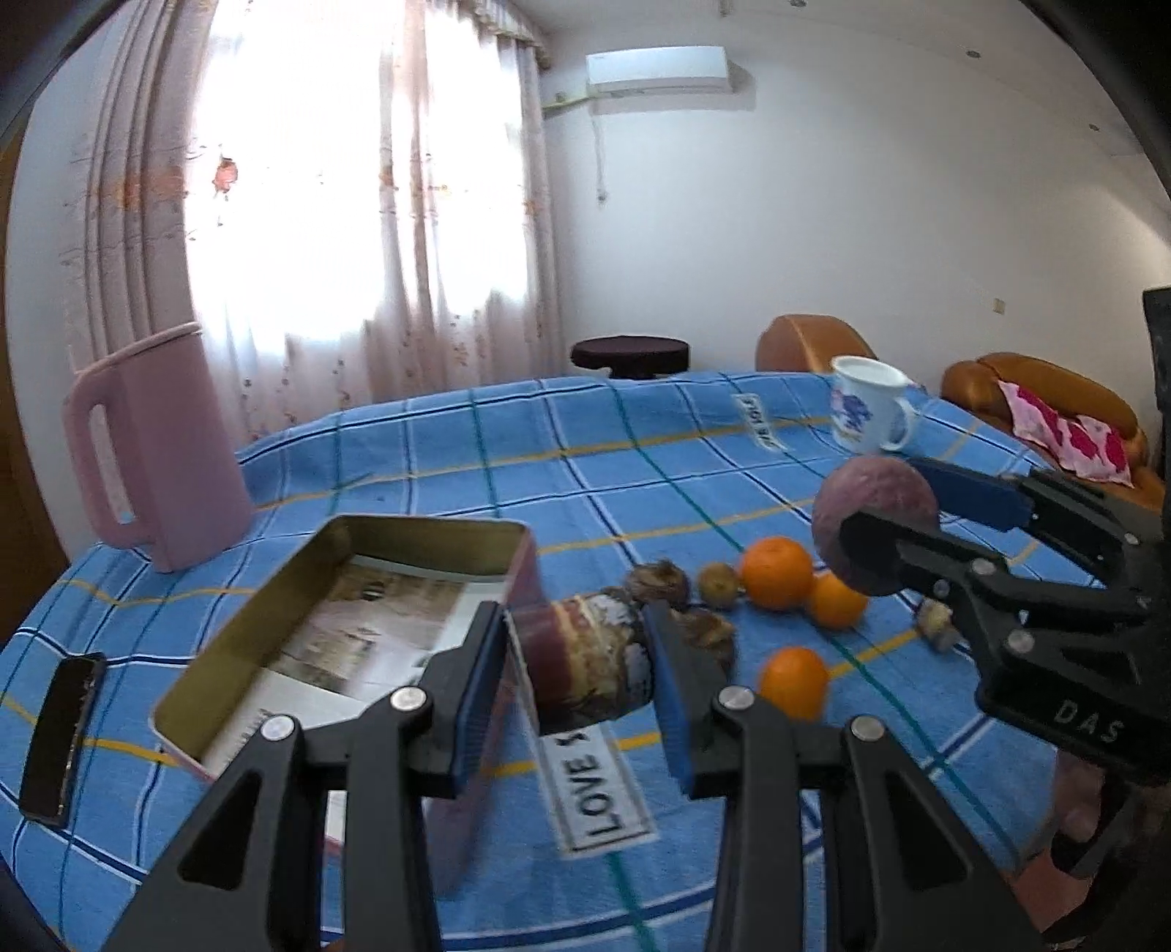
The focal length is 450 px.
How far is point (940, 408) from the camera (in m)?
0.424
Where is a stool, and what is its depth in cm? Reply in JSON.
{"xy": [631, 358], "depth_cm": 205.6}
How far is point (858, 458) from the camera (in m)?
0.129
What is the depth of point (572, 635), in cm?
9.7
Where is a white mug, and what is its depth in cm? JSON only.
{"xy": [868, 401], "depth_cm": 40.5}
